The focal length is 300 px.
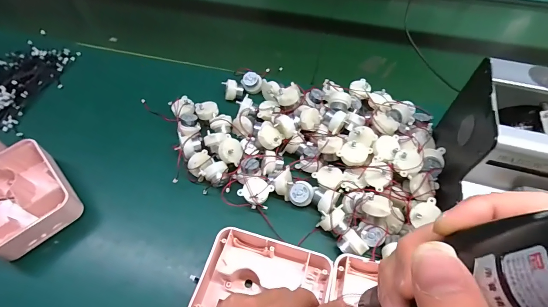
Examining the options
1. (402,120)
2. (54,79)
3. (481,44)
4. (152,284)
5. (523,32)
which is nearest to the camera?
(152,284)

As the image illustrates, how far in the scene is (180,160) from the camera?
405mm

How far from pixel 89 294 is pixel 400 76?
575 millimetres

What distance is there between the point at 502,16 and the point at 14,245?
136.5 cm

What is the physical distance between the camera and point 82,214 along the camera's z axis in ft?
1.278

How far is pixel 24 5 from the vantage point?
79.4cm

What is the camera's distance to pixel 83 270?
37.2 cm

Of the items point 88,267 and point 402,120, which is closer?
point 88,267

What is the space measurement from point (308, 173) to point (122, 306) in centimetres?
26.8

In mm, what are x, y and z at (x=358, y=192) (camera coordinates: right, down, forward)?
(104, 48, 378)

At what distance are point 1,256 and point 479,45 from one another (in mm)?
1384

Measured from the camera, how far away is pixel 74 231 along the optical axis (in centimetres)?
39.0

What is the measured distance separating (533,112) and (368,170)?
17.9cm

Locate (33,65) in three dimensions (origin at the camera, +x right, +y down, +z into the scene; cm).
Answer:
(-41.3, -15.1, 52.0)

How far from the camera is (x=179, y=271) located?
1.161 ft

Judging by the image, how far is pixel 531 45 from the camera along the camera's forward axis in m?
1.001

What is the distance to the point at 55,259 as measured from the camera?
384 mm

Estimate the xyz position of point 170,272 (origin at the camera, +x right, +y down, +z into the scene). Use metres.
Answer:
(-0.120, 0.138, 0.353)

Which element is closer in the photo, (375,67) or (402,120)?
(402,120)

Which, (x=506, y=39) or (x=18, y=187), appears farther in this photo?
(x=506, y=39)

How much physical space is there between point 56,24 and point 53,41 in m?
0.043

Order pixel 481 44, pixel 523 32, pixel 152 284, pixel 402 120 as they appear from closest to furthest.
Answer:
1. pixel 152 284
2. pixel 402 120
3. pixel 523 32
4. pixel 481 44

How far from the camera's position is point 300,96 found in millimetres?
467
